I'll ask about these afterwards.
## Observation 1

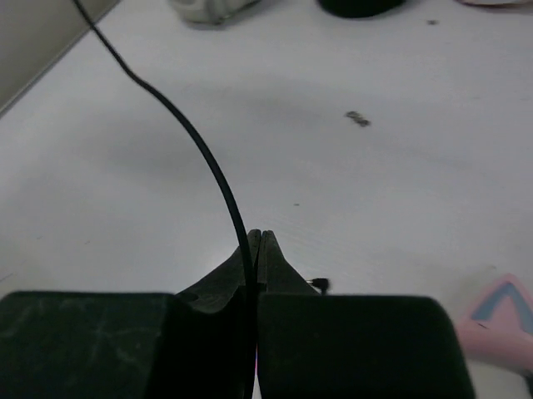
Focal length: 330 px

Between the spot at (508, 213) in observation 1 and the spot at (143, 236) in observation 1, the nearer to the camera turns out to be the spot at (508, 213) in observation 1.
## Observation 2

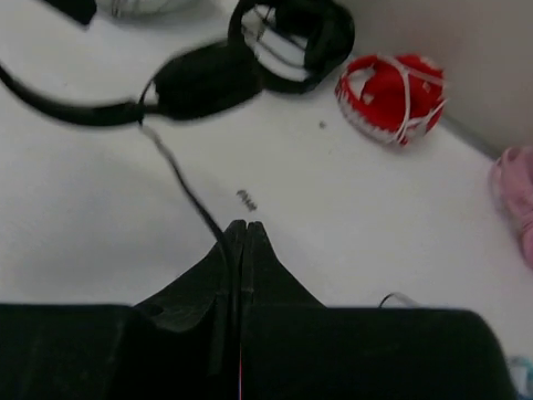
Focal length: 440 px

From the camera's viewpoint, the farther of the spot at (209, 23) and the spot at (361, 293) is the spot at (209, 23).
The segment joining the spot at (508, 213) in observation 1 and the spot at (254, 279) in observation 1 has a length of 0.26 m.
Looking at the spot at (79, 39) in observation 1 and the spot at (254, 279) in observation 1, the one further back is the spot at (79, 39) in observation 1.
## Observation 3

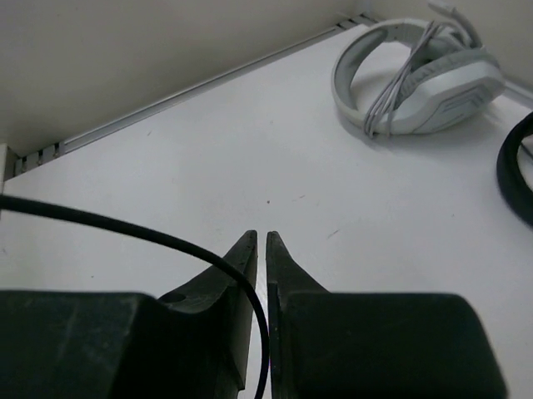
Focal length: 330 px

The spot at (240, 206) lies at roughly 0.40 m from the camera.
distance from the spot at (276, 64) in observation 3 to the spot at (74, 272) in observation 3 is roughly 0.46 m
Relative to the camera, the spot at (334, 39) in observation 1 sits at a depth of 0.42 m.
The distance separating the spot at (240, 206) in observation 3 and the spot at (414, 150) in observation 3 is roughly 0.23 m.
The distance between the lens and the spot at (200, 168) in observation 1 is 0.37 m.
